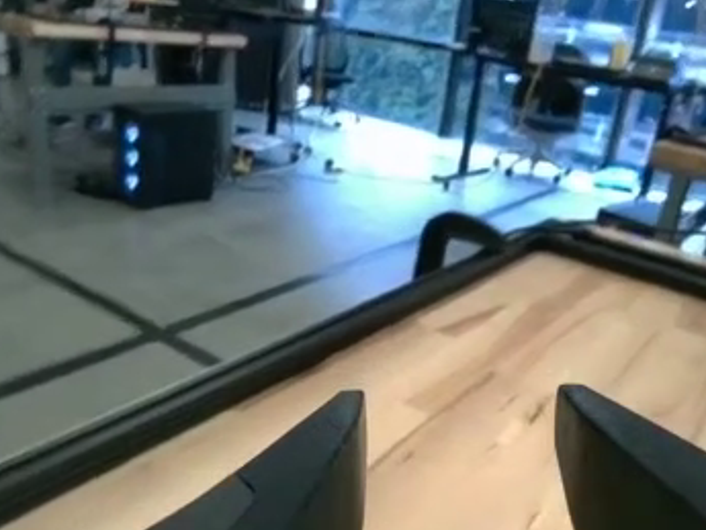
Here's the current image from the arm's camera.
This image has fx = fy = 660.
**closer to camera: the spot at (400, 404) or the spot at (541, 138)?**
spot at (400, 404)

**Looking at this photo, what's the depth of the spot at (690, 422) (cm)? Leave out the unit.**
46

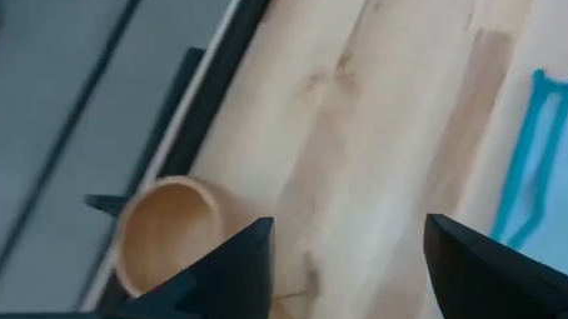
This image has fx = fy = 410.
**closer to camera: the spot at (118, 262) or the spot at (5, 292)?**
spot at (118, 262)

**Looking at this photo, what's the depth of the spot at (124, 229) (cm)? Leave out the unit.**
31

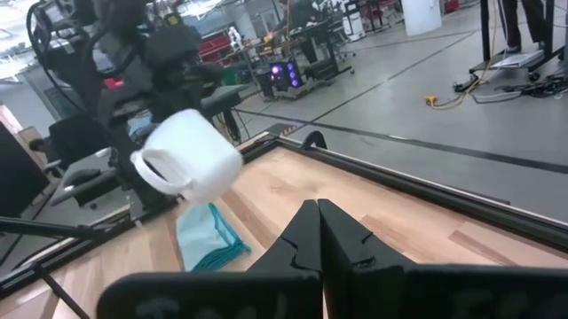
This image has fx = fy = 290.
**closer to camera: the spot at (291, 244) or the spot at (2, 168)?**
spot at (291, 244)

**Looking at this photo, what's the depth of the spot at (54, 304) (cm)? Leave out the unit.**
27

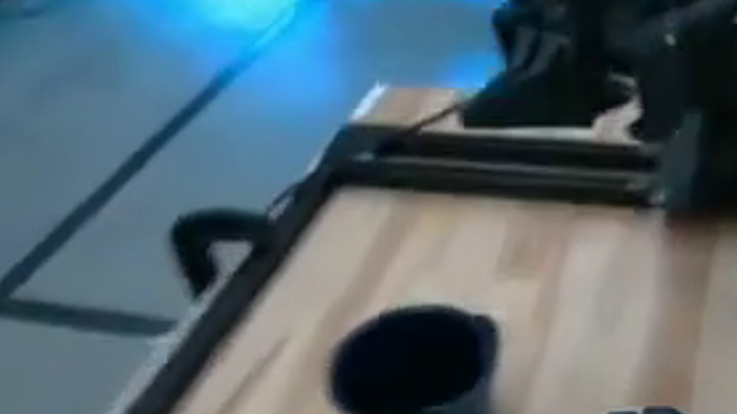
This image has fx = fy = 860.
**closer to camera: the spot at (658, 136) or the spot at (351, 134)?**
spot at (658, 136)

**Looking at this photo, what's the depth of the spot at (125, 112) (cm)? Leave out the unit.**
307

